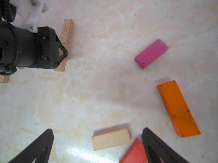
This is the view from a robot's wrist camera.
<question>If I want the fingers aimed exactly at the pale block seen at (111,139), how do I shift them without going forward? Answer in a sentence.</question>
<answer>In the wrist camera view, aligning the jaws with the pale block seen at (111,139) takes a move of 30 mm right and 88 mm down.</answer>
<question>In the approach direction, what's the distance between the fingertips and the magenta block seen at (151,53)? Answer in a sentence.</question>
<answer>Ignoring sideways offset, the magenta block seen at (151,53) is ahead of the fingertips along the approach axis by 134 mm.</answer>
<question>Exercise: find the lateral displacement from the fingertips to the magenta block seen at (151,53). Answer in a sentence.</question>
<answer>The lateral move that lines the hand up with the magenta block seen at (151,53) is 115 mm right.</answer>
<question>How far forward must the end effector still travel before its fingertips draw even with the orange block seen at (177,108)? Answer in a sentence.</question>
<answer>Along where the gripper points, the separation between its tips and the orange block seen at (177,108) is 63 mm.</answer>
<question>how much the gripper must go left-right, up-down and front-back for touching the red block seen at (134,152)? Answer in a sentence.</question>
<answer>To touch the red block seen at (134,152), the robot must shift its gripper 70 mm right, 94 mm down and 33 mm forward.</answer>
